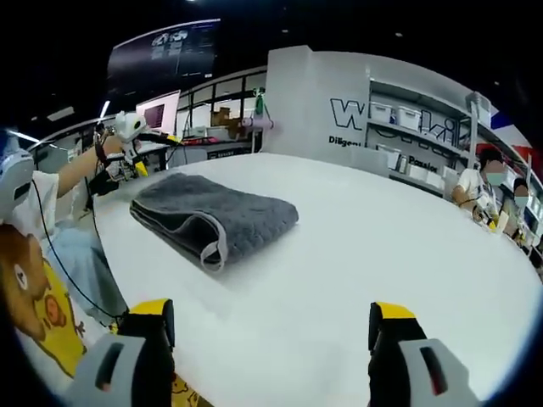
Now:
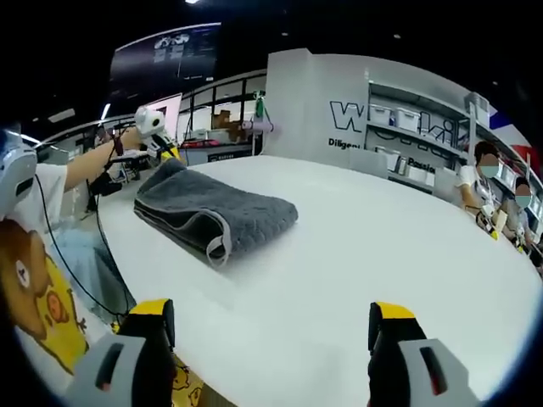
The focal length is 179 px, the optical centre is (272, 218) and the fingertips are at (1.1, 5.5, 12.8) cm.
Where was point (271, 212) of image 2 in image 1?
[270, 214]
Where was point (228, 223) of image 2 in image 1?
[224, 227]
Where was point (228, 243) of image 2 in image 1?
[224, 249]
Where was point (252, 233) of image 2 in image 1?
[249, 238]
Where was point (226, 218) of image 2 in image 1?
[221, 222]
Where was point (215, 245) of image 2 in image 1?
[211, 251]
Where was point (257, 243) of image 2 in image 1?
[255, 248]
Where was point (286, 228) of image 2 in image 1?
[286, 230]
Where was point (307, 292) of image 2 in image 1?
[307, 298]
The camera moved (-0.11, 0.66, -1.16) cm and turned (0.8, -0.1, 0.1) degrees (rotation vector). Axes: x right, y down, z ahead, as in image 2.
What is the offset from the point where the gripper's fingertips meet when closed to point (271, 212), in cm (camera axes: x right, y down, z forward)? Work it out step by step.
In image 1: (270, 214)
Lens distortion: small
With the camera's turn undone = (270, 214) rotated by (-0.8, 0.1, -0.1) degrees = (270, 217)
Disparity in y = 217 - 212 = 5 px, too small to triangulate
Depth ≈ 27.5 cm
Right of the camera = (x - centre x) · depth / focal length = (271 - 272) · 27.5 / 179 = -0.2 cm
Down from the camera = (y - centre y) · depth / focal length = (212 - 218) · 27.5 / 179 = -0.9 cm
Offset = (right, down, depth) - fingertips = (-0.2, -0.9, 27.5) - (1.1, 5.5, 12.8) = (-1.3, -6.4, 14.7) cm
Between the fingers? no
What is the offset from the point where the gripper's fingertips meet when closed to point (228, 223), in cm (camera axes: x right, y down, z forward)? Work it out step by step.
In image 1: (224, 227)
Lens distortion: small
With the camera's turn undone = (224, 227) rotated by (-0.8, 0.1, -0.1) degrees = (224, 230)
Disparity in y = 230 - 223 = 7 px, too small to triangulate
Depth ≈ 20.1 cm
Right of the camera ≈ -5.1 cm
Down from the camera ≈ 0.6 cm
Offset = (right, down, depth) - fingertips = (-5.1, 0.6, 20.1) - (1.1, 5.5, 12.8) = (-6.2, -4.9, 7.3) cm
Between the fingers? no
